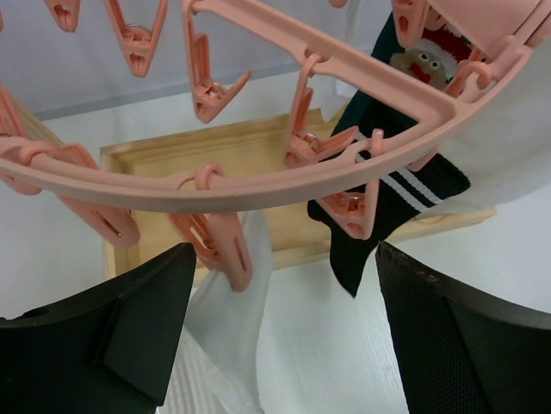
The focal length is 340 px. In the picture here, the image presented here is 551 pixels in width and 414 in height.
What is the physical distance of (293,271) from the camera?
51.1cm

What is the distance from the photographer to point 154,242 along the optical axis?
0.519 meters

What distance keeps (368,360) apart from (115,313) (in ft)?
1.501

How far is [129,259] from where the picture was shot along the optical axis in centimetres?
50.7

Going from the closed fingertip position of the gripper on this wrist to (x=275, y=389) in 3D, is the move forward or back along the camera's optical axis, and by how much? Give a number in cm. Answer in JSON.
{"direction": "forward", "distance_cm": 30.4}

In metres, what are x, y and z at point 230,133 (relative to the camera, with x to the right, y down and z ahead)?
(-0.081, -0.120, 0.545)

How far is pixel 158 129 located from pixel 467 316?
0.608 m

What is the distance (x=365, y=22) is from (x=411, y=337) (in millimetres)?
647

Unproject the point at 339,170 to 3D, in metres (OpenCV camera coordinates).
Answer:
(0.020, -0.012, 0.111)

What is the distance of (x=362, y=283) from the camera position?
0.506 m

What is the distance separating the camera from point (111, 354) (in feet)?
0.271

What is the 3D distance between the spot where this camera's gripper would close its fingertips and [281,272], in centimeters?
36.9

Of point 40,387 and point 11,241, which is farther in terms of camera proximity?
point 11,241

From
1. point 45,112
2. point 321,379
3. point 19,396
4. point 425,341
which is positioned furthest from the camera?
point 45,112

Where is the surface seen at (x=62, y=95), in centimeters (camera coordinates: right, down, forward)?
(-38.9, -20.0, 59.4)

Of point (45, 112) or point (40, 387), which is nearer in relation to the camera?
point (40, 387)

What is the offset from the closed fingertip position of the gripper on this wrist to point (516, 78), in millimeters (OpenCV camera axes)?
(251, -156, 206)

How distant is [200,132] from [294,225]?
21.1 cm

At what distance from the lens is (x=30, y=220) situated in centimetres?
53.2

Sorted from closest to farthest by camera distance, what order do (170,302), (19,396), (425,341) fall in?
1. (19,396)
2. (425,341)
3. (170,302)

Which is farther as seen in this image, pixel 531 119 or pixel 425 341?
pixel 531 119

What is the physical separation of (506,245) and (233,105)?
0.519 metres

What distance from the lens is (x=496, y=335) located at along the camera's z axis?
2.42 inches

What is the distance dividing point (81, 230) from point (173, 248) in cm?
47.4

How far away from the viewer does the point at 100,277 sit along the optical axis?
50.3cm

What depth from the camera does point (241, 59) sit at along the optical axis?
0.623 m

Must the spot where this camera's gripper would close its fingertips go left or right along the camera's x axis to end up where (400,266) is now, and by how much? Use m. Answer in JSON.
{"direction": "right", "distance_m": 0.041}
